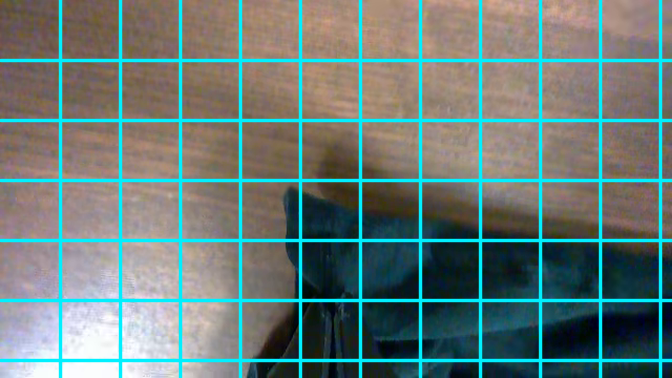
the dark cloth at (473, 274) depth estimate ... 6.3 in
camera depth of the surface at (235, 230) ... 6.0 in
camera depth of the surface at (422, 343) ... 6.5 in
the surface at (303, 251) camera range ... 6.0 in
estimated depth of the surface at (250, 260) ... 6.1 in
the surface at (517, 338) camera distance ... 6.6 in
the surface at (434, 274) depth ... 6.3 in
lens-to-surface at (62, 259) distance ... 5.9 in
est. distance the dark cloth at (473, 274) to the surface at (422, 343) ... 1.6 in
